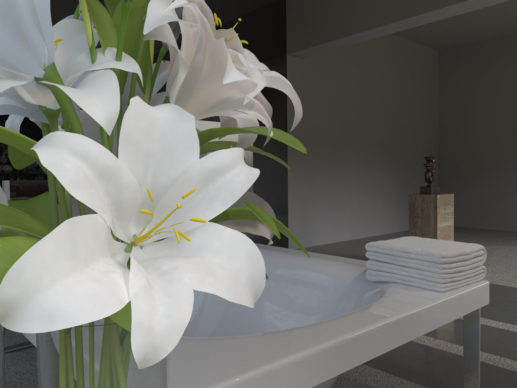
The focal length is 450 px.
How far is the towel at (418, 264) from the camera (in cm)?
164.8
